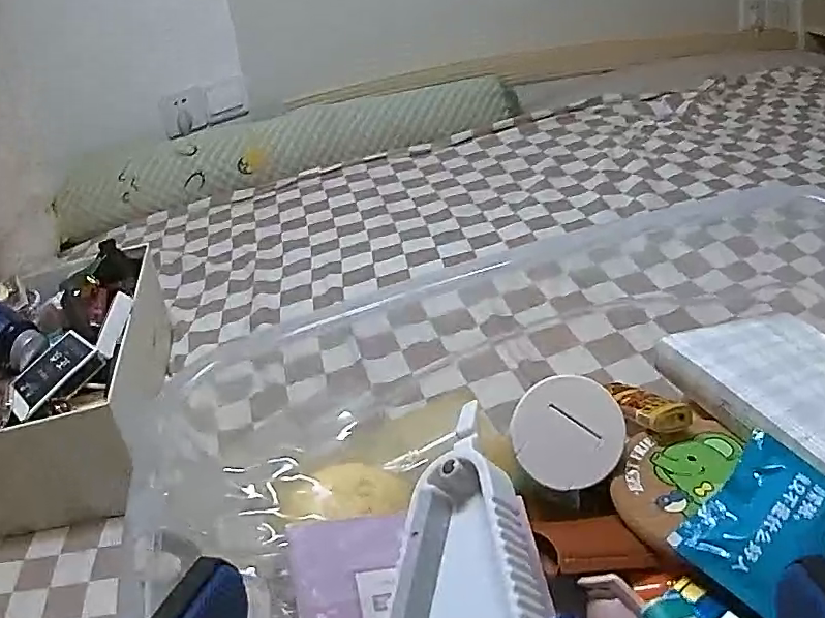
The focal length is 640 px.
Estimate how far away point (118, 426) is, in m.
0.42
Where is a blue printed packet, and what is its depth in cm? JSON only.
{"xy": [760, 511], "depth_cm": 22.7}
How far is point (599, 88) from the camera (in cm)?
120.7
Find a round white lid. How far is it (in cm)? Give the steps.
Location: (569, 433)
Edges: (550, 377), (587, 488)
Size in pixels = sqrt((587 - 550)**2 + (488 - 377)**2) = 117 px
True size ~ 4.9 cm
Distance = focal length * true size / size in pixels = 640 * 4.9 / 117 = 26.8 cm
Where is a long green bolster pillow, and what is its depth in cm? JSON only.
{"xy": [284, 149], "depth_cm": 103.4}
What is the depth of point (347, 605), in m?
0.21
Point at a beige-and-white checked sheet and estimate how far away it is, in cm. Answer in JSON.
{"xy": [615, 159], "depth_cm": 92.7}
